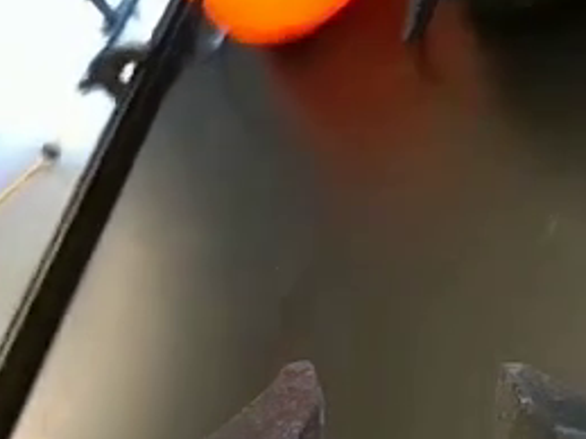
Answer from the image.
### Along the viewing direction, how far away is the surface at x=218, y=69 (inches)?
24.9 inches

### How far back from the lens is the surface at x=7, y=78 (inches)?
143.5 inches

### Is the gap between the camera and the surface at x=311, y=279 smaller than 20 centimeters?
nope

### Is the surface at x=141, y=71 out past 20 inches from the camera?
yep

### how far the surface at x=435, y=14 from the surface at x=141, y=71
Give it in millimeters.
297 millimeters

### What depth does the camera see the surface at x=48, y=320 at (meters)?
0.558 meters

